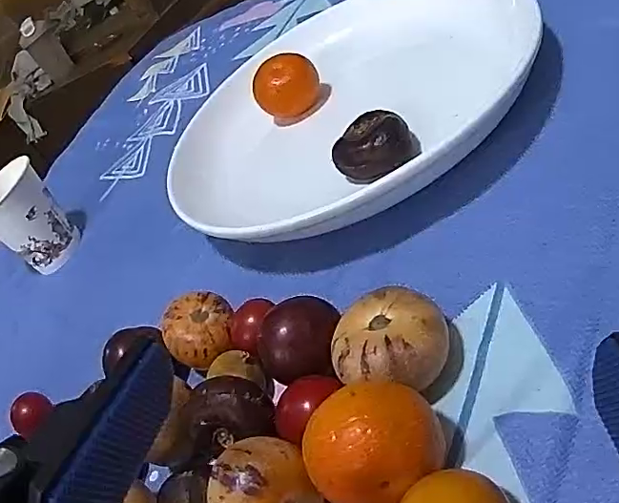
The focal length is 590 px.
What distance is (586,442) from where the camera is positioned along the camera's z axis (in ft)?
0.571

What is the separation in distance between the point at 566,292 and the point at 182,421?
167 millimetres

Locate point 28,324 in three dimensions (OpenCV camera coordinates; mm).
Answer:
(-230, 64, 440)

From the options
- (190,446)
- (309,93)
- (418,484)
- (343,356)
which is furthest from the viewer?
(309,93)

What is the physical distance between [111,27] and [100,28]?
0.241 feet

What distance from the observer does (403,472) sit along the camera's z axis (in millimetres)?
173

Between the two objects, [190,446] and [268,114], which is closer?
[190,446]

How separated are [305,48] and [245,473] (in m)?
0.350

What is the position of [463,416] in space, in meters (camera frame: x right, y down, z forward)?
(0.055, 0.062, 0.207)

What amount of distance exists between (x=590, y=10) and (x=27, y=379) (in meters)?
0.462

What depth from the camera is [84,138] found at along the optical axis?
662 millimetres

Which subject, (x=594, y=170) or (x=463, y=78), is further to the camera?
(x=463, y=78)

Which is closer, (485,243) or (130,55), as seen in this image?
(485,243)

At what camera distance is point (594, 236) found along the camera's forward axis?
224 millimetres

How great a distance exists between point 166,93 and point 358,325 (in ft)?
1.519

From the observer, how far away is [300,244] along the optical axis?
1.054 ft

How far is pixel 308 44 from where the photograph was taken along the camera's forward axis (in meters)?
0.447

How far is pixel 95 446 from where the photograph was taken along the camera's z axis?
0.278 feet

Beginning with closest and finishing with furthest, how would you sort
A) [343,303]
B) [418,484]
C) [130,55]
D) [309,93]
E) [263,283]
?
[418,484], [343,303], [263,283], [309,93], [130,55]

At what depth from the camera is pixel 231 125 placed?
42.9 centimetres

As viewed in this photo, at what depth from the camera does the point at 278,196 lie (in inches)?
13.94

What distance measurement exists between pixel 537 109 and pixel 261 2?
455mm

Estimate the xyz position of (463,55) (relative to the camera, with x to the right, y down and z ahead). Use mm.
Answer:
(97, -124, 349)
